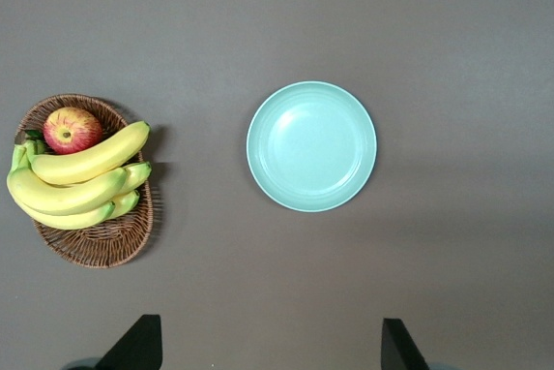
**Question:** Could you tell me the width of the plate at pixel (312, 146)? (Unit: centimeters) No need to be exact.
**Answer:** 20cm

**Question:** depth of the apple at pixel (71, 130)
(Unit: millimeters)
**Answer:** 536mm

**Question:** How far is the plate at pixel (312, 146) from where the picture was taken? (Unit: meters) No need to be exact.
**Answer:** 0.59m

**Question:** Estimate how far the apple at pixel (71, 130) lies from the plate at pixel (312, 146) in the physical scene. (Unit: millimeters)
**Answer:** 356mm

